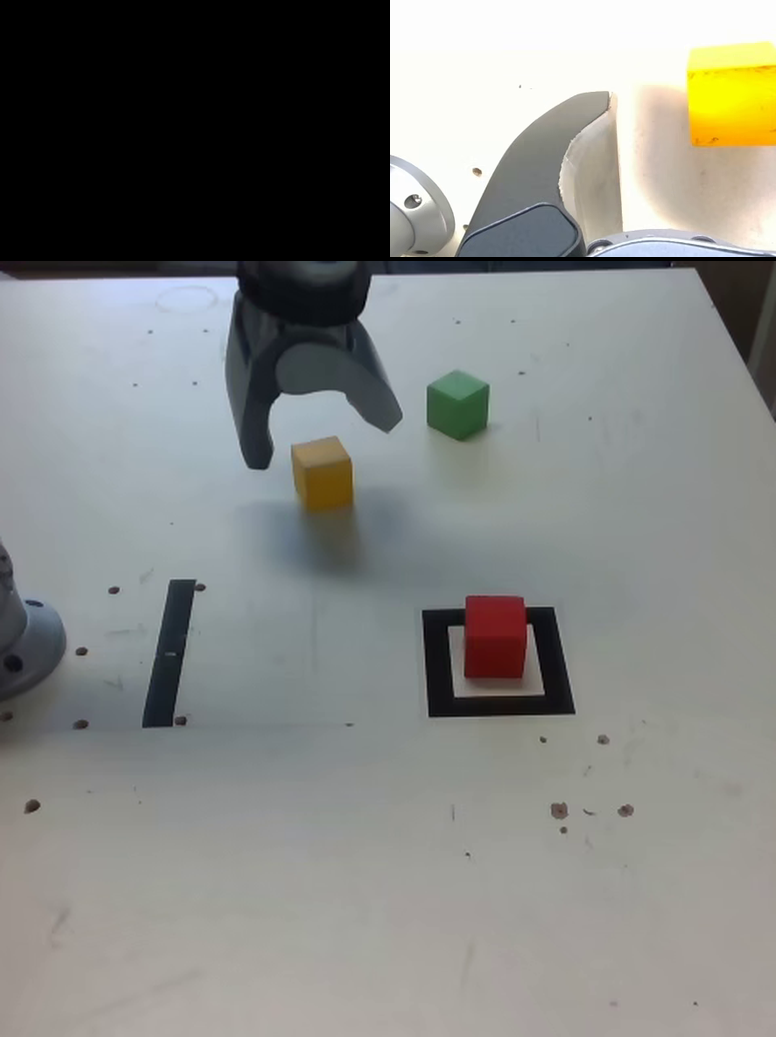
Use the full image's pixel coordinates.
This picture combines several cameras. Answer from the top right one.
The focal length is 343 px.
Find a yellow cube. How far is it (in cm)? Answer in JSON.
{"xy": [735, 94], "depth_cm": 15.0}
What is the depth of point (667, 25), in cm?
18.2
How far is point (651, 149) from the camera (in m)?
0.220
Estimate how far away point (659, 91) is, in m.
0.200
